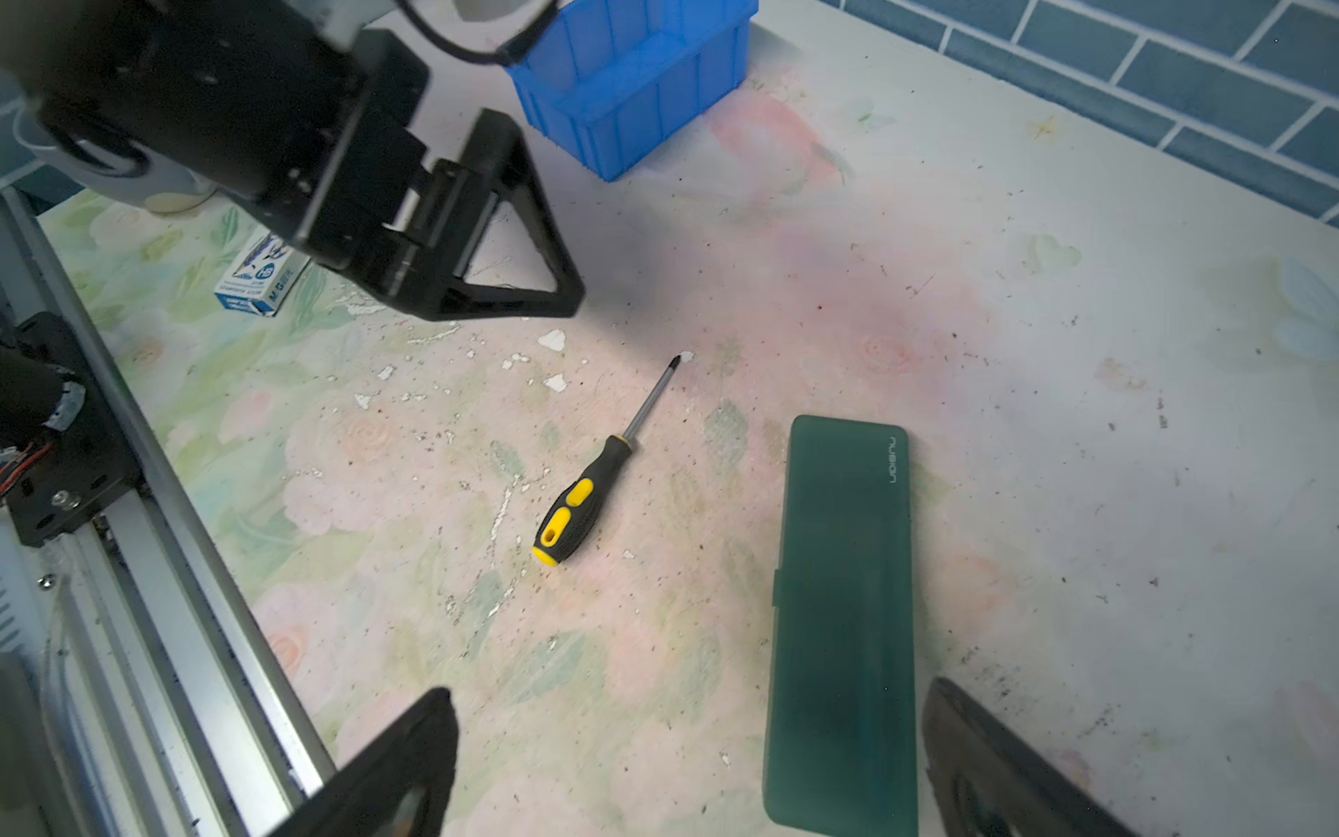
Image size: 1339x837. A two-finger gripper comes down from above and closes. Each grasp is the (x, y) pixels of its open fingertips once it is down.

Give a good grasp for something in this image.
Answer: [[559, 480], [619, 515]]

